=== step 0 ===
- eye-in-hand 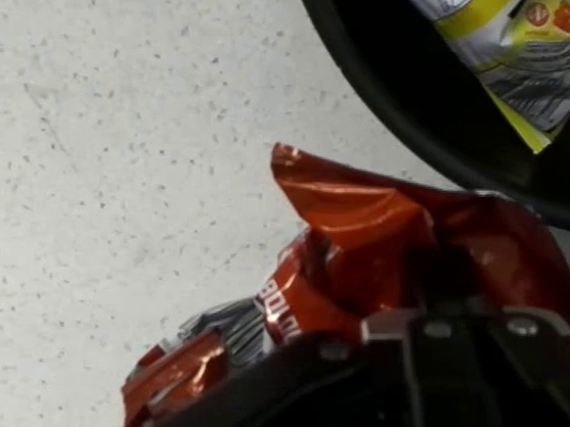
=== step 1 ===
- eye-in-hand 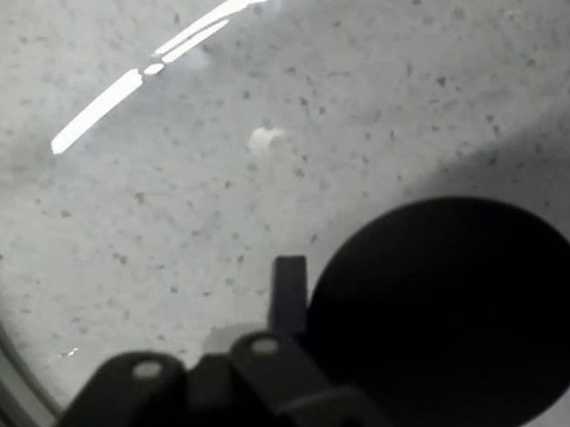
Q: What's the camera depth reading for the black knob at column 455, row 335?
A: 14.7 cm or so.
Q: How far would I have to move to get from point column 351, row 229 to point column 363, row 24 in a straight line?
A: ~5.8 cm
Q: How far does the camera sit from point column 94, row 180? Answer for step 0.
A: 31.7 cm from the camera.
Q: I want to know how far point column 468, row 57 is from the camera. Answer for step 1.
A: Looks like 19.3 cm.
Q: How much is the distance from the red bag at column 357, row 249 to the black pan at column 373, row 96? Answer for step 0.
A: About 9.1 cm.
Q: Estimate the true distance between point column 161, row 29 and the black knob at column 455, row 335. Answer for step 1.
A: I get 10.8 cm.
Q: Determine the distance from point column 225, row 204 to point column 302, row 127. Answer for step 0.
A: Best guess: 4.7 cm.
